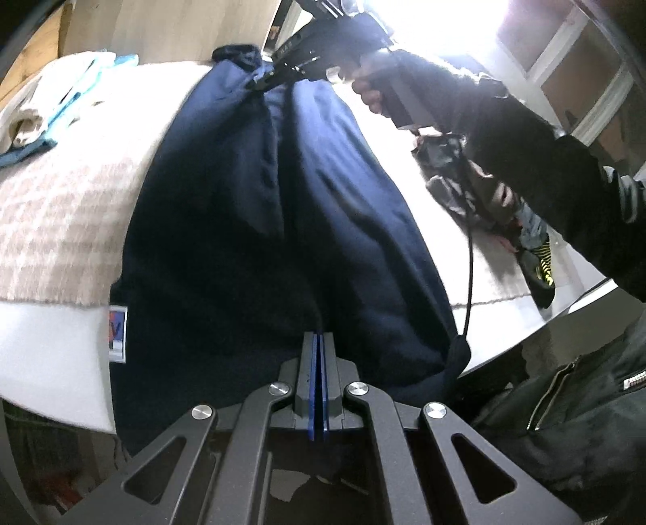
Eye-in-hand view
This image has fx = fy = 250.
What is the direct line distance between the spot at pixel 282,389 and the spot at pixel 369,299, in millimetres? Reply in plain English.
As the crow flies, the spot at pixel 282,389 to the spot at pixel 369,299 is 115 mm.
Tell me how far into the scene the spot at pixel 220,386 sits, measured from the camera. I need it in millimetres. Reply in plain English.
The spot at pixel 220,386 sits 119 mm from the camera.
How much more depth does the spot at pixel 454,164 have than the spot at pixel 300,373, in millimetres? Reply in plain English.
The depth of the spot at pixel 454,164 minus the depth of the spot at pixel 300,373 comes out to 223 mm.
Compute the depth of the spot at pixel 506,269 in camera coordinates. I need it in millimetres. Reply in plain English.
From where the picture was taken, the spot at pixel 506,269 is about 325 mm away.
The spot at pixel 282,389 — depth, in millimetres? Reply in plain English.
The distance between the lens and the spot at pixel 282,389 is 81 mm.
Report the depth value at the spot at pixel 522,365. I need it in millimetres. Reply in plain English.
Measured from the camera, the spot at pixel 522,365 is 692 mm away.
